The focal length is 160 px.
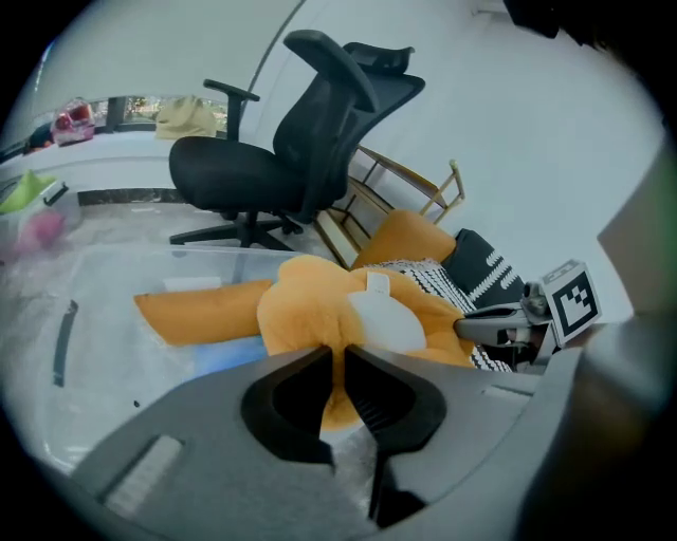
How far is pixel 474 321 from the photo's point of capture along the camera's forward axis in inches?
6.21

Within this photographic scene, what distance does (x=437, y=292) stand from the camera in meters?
0.47

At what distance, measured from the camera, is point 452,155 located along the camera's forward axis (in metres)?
0.73

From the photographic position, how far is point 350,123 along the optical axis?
16.36 inches

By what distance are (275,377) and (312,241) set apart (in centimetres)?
103.1

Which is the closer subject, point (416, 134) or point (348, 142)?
point (348, 142)

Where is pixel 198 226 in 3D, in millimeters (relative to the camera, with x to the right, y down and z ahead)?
(-767, -234, 690)

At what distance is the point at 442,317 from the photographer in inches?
7.61

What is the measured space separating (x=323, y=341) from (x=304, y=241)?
0.96m

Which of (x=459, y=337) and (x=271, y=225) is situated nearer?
(x=459, y=337)

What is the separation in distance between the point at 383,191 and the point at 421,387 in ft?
4.05

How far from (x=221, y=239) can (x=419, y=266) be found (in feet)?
2.71

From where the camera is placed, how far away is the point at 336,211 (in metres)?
1.17

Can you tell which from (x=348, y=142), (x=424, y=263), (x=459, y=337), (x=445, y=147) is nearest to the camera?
(x=459, y=337)

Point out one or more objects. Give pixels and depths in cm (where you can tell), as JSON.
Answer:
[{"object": "orange plush", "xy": [317, 312], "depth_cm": 10.7}, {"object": "clear plastic bin", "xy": [95, 317]}, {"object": "black office chair", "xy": [286, 148]}, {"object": "long orange pillow", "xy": [201, 312]}]

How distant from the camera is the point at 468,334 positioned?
6.50 inches

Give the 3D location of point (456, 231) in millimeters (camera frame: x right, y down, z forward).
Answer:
(657, -212, 772)

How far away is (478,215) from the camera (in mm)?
680
